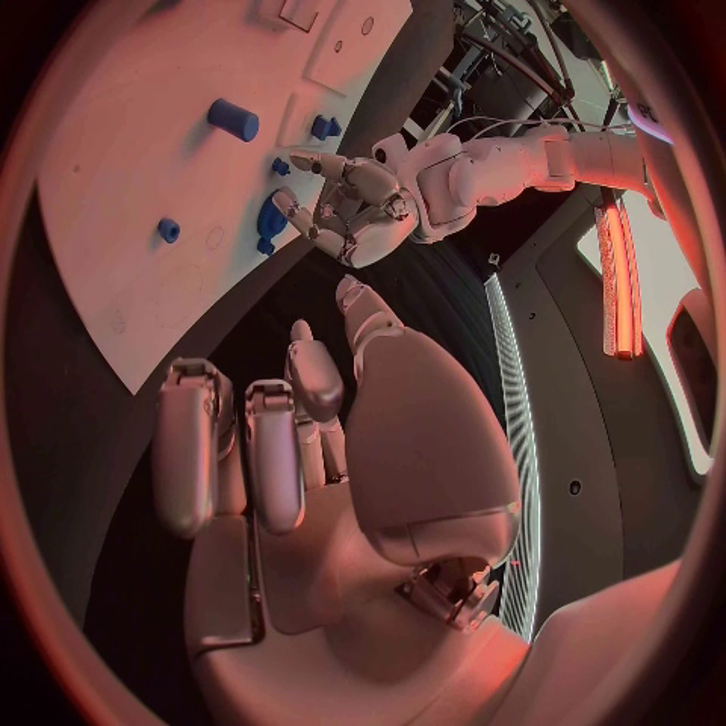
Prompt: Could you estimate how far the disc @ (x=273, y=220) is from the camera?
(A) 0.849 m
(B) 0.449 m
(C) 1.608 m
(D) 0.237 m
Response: (D) 0.237 m

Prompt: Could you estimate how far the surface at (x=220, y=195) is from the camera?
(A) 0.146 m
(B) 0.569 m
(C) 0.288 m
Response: (A) 0.146 m

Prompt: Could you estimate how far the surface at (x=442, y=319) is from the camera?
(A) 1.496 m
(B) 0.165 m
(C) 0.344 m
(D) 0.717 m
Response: (A) 1.496 m

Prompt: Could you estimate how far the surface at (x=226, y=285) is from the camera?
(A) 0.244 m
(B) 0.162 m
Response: (A) 0.244 m

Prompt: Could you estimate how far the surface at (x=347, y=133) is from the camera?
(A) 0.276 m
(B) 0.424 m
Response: (A) 0.276 m

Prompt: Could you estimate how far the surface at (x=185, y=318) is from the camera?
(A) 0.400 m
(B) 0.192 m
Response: (B) 0.192 m

